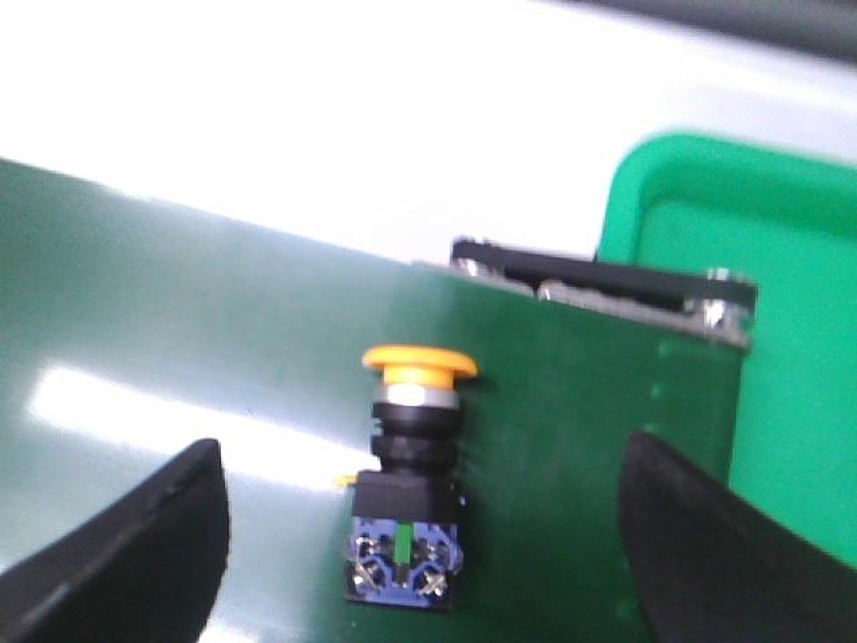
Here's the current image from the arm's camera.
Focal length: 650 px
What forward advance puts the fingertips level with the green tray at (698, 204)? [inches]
8.5 in.
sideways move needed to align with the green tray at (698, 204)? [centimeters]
Right 13.1 cm.
